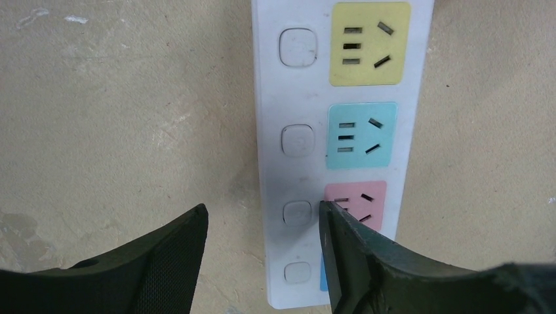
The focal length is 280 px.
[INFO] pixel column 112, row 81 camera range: 14 centimeters
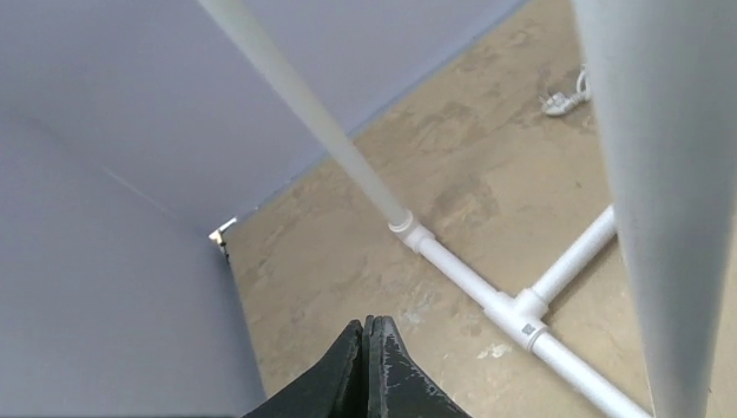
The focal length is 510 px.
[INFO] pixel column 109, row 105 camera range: 72 centimeters
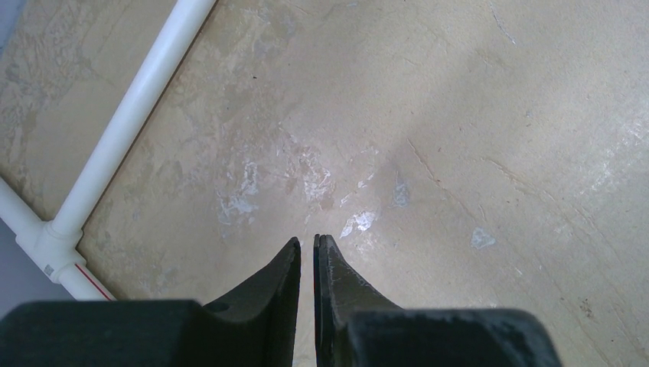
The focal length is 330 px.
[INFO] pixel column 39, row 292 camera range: 37 centimeters
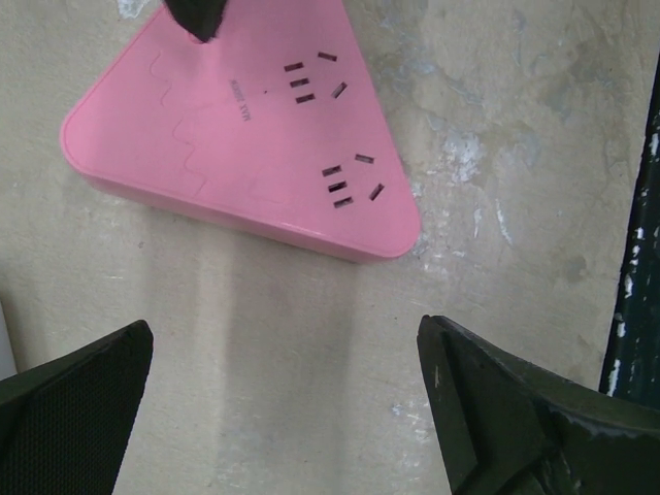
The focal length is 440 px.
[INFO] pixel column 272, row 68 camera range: 17 centimeters
